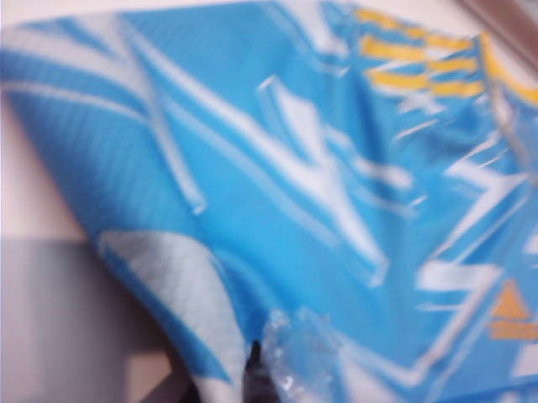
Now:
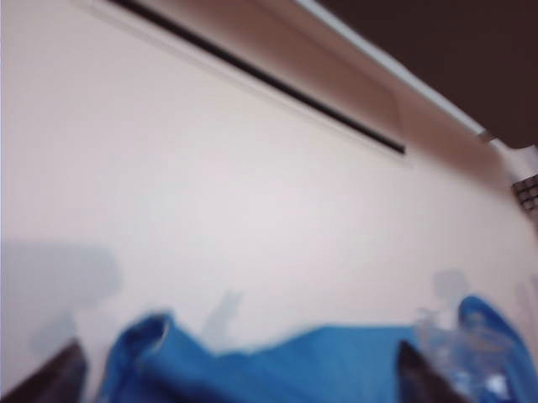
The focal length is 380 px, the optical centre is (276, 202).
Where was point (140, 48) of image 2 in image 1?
out of view
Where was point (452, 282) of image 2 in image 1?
out of view
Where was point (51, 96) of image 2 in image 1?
out of view
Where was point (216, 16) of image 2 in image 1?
out of view
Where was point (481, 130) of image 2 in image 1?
out of view
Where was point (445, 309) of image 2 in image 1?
out of view
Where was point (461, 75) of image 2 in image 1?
out of view
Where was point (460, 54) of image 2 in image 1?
out of view
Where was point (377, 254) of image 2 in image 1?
out of view
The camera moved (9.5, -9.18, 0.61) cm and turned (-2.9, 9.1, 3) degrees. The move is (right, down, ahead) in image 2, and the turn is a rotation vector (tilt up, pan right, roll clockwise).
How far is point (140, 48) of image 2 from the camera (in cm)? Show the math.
Match in image 1: out of view, so can't triangulate
Depth: about 25.4 cm
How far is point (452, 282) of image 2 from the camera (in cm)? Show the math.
Match in image 1: out of view, so can't triangulate
Depth: about 44.8 cm
